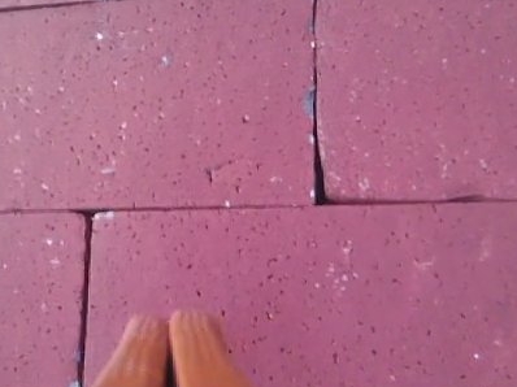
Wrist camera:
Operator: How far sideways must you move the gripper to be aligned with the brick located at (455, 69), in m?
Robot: Maybe 0.133m right.
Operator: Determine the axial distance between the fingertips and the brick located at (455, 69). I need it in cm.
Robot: 19.7cm or so.
